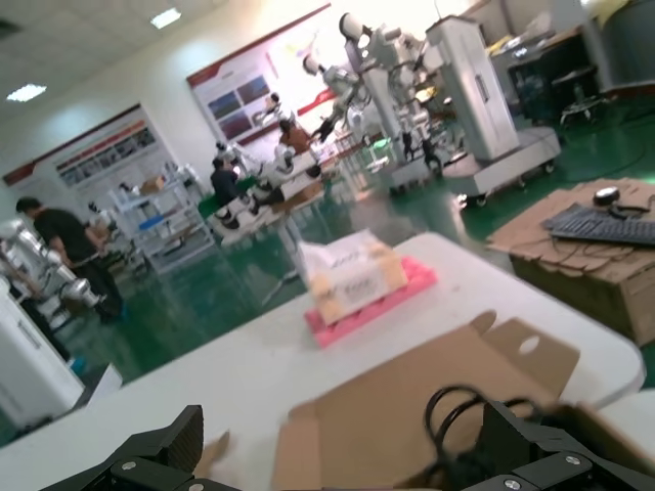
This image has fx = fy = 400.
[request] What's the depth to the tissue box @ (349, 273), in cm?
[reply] 66.5 centimetres from the camera.
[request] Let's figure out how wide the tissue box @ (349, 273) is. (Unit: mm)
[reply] Approximately 154 millimetres.
